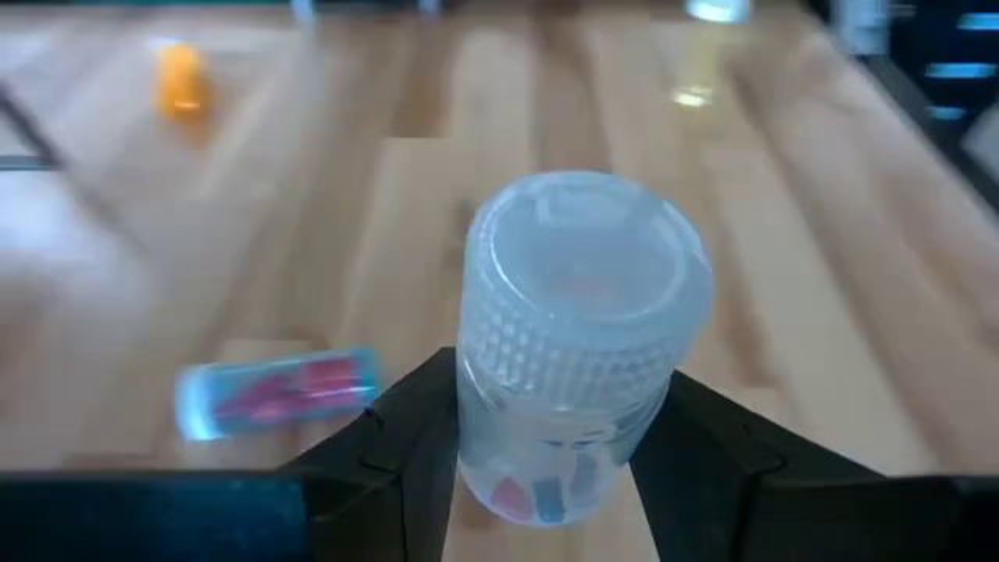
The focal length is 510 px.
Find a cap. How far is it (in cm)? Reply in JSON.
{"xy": [586, 281], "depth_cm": 6.7}
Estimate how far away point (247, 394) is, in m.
0.179
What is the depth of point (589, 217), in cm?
7.3
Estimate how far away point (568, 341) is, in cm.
6.3
